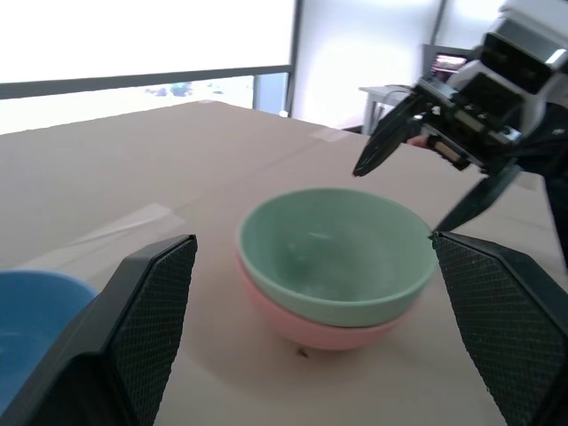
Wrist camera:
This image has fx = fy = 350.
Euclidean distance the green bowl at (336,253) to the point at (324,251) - 1.1cm
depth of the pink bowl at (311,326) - 20.4cm
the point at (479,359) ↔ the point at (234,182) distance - 43.7cm
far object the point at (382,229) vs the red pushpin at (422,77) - No red pushpin in view
